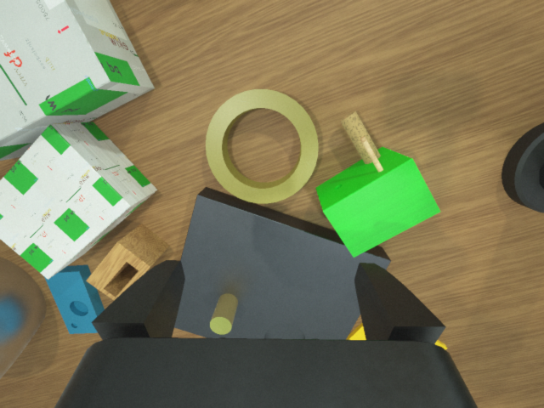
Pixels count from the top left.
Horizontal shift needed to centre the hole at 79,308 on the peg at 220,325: 20.1 cm
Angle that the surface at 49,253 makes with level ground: 0 degrees
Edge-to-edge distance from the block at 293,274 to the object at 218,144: 0.8 cm
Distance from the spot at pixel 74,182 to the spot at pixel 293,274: 22.9 cm
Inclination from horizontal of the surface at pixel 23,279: 73 degrees
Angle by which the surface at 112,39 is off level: 90 degrees
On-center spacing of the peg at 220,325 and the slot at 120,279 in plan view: 11.6 cm
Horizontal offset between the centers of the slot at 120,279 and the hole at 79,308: 11.3 cm
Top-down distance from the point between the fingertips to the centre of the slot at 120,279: 18.9 cm
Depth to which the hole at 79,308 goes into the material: 0.7 cm
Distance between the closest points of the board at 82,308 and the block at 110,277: 3.7 cm
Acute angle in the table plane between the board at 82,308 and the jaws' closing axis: 83 degrees
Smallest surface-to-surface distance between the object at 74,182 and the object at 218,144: 7.5 cm
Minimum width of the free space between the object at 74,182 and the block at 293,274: 5.1 cm
